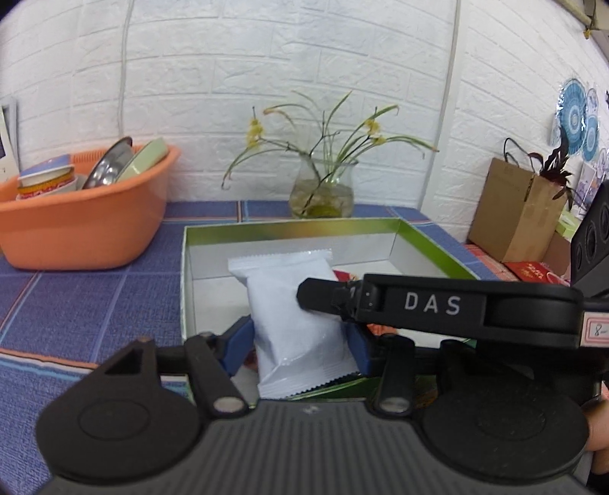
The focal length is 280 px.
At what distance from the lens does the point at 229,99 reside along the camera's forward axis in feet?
1.431

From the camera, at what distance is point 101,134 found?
15.35 inches

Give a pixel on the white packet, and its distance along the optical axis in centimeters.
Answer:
(293, 304), 15.1 centimeters

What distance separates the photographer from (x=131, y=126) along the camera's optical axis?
40.6 centimetres

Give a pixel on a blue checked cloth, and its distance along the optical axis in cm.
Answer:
(95, 297), 25.1 cm

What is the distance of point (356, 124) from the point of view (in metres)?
0.518

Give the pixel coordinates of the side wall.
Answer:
[507, 95]

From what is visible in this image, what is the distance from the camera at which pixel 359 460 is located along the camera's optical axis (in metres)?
0.044

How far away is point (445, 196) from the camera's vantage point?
0.660 metres

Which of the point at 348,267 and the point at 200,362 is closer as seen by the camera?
the point at 200,362

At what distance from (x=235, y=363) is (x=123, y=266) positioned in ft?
0.962

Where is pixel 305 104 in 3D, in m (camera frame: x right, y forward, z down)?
(-0.016, 0.476, -0.276)

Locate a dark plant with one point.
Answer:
(555, 167)

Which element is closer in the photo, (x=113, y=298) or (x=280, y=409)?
(x=280, y=409)

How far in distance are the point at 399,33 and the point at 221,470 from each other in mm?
648

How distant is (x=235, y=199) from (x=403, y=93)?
0.409m

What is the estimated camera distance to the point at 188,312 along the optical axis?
7.85 inches

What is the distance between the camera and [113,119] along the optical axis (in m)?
0.386

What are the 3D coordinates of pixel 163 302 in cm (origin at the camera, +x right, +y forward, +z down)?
(-16.1, 27.0, 5.2)

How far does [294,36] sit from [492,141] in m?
0.557

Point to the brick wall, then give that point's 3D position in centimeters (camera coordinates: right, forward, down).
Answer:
(267,76), at (-8.4, 43.0, -31.7)

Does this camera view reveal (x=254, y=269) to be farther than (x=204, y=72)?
No
